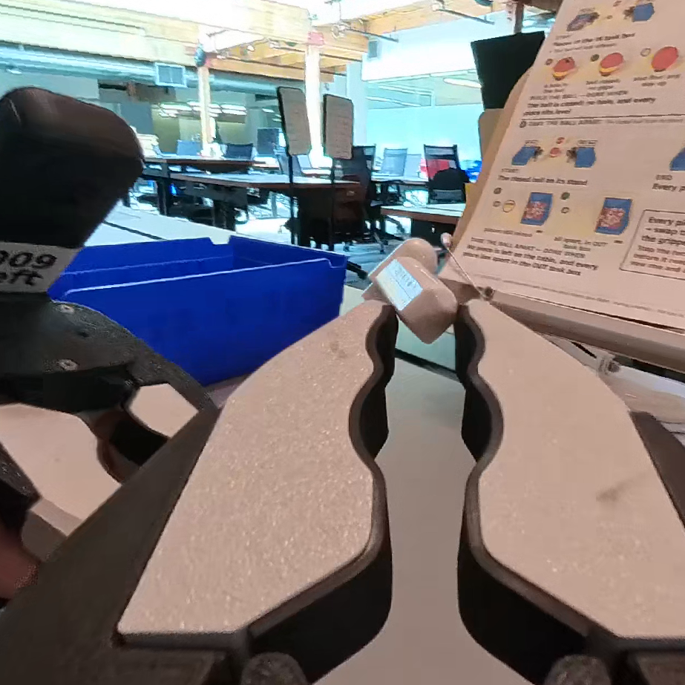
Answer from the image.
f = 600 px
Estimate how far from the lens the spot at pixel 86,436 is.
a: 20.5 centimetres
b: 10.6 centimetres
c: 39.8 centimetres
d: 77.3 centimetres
a
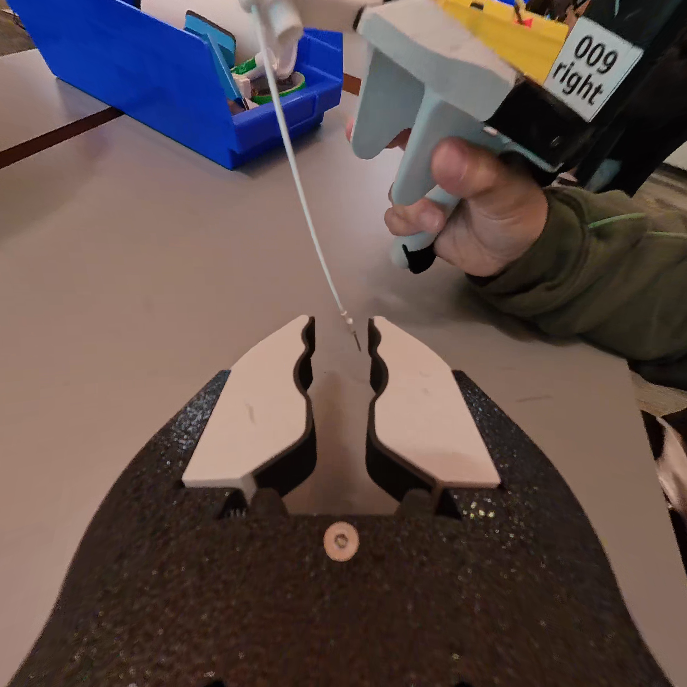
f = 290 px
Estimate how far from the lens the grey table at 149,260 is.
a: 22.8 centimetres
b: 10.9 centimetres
a
